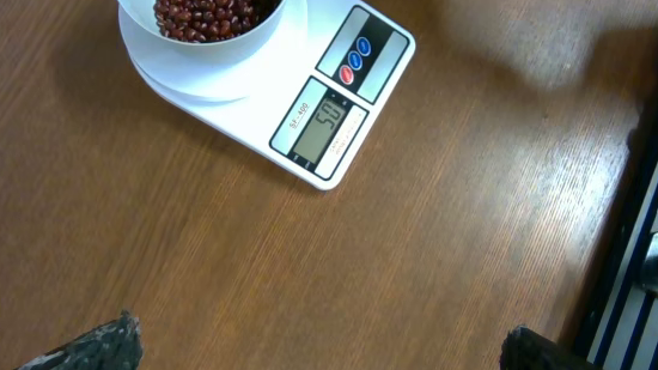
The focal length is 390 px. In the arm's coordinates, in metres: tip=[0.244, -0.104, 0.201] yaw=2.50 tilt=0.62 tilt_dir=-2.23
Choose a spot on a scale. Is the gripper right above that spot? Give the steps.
Scale: pixel (329, 88)
Going straight down, the gripper lands at: (322, 294)
Offset right in the image ≈ 0.004 m
Offset up in the image ≈ 0.162 m
Image right, in the arm's axes = (cos(yaw), sin(yaw)) = (cos(2.50), sin(2.50)) = (-0.801, 0.598)
Image up, in the arm's axes = (-sin(yaw), cos(yaw)) = (-0.598, -0.801)
Move = offset right · image right + offset up · image up = 0.004 · (-0.801, 0.598) + 0.162 · (-0.598, -0.801) = (-0.100, -0.127) m
Goal = tip + move = (0.244, -0.104) + (-0.100, -0.127) = (0.144, -0.231) m
Length of the move = √((-0.100)² + (-0.127)²) = 0.162 m
Lined up (within 0.02 m)? 0.162 ≥ 0.02, so no
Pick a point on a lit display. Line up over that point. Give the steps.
Lit display: pixel (327, 116)
Going straight down, the gripper lands at: (322, 294)
Offset right in the image ≈ 0.002 m
Offset up in the image ≈ 0.139 m
Image right, in the arm's axes = (cos(yaw), sin(yaw)) = (cos(2.50), sin(2.50)) = (-0.801, 0.598)
Image up, in the arm's axes = (-sin(yaw), cos(yaw)) = (-0.598, -0.801)
Move = offset right · image right + offset up · image up = 0.002 · (-0.801, 0.598) + 0.139 · (-0.598, -0.801) = (-0.085, -0.110) m
Goal = tip + move = (0.244, -0.104) + (-0.085, -0.110) = (0.159, -0.214) m
Length of the move = √((-0.085)² + (-0.110)²) = 0.139 m
Lined up before the move (within 0.02 m)? 0.139 ≥ 0.02, so no
